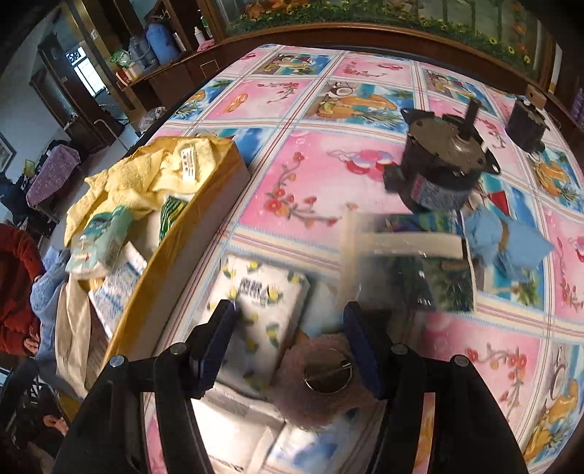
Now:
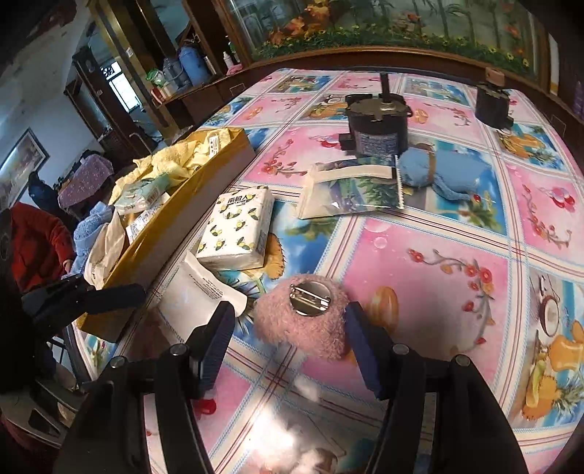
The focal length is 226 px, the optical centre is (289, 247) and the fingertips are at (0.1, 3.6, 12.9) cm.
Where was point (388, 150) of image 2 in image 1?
[454, 205]
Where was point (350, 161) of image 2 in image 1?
[407, 219]
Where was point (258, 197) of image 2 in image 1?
[288, 301]
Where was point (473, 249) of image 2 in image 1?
[517, 335]
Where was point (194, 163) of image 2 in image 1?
[162, 187]
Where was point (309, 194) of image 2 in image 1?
[353, 272]
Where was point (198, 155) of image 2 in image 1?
[167, 175]
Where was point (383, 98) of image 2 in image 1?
[457, 130]
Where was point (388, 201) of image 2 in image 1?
[461, 302]
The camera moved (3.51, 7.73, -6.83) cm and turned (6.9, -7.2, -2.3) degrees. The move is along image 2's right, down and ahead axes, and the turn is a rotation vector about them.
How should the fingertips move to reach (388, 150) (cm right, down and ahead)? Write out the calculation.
Match in image 1: (454, 205)
Lens distortion: too large to triangulate
Depth by eye ≈ 17.2 cm
Right of the camera ≈ 8.7 cm
Down from the camera ≈ -8.6 cm
Offset = (right, down, depth) − fingertips = (8.7, -8.6, 17.2) − (0.1, 3.6, 12.9) = (8.6, -12.2, 4.3) cm
Would the fingertips close on that exact spot? no
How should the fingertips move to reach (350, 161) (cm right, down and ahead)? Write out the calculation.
Match in image 1: (407, 219)
Lens distortion: significant, but it mostly cancels in the depth
With the camera's turn undone = (407, 219) rotated by (-6.9, 7.2, 2.3) degrees = (446, 251)
Disparity in x = 446 − 350 = 96 px
Pixels from centre = 446 − 289 = 157 px
Depth = (focal length × move right − pixels from centre × move ahead) ÷ disparity = (226 × 3.51 − 157 × (-6.83)) ÷ 96 = (793.26 − (-1072.31)) ÷ 96 = 1865.57 ÷ 96 = 19.4 cm
Right of the camera ≈ 5.7 cm
Down from the camera ≈ -8.0 cm
Offset = (right, down, depth) − fingertips = (5.7, -8.0, 19.4) − (0.1, 3.6, 12.9) = (5.6, -11.6, 6.5) cm
Would the fingertips close on that exact spot? no
